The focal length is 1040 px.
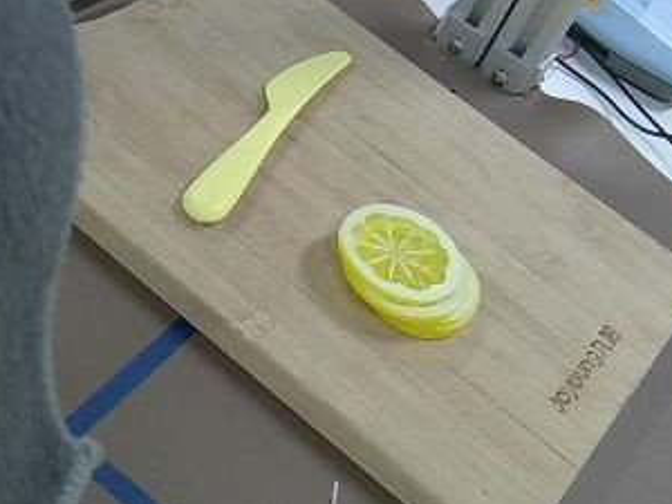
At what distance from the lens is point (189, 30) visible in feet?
1.832

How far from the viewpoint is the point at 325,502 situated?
1.347ft

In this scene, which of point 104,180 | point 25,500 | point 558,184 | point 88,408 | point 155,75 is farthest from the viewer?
point 558,184

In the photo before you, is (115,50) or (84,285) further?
(115,50)

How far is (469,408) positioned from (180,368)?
126 millimetres

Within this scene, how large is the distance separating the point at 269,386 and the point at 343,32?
0.832 feet

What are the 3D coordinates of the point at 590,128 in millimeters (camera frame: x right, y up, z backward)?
(153, 74, -652)

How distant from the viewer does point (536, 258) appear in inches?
21.00

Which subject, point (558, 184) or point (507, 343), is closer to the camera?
point (507, 343)

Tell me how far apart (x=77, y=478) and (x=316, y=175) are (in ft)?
1.155

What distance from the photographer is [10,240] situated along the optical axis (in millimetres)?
127

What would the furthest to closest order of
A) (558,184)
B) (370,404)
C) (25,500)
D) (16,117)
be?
1. (558,184)
2. (370,404)
3. (25,500)
4. (16,117)

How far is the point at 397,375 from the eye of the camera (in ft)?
1.471

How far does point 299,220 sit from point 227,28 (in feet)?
0.464

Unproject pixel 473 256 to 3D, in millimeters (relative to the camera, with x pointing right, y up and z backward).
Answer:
(67, -3, -517)

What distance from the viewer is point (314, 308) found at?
0.457 meters

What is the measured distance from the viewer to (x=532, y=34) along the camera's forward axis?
62.4 centimetres

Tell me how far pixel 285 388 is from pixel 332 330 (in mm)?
37

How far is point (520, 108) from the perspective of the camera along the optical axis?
0.638 meters

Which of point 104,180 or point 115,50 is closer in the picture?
point 104,180

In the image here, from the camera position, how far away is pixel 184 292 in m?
0.441

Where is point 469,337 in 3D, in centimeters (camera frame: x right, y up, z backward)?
(6.1, -3.9, -47.9)

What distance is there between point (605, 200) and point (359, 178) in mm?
165
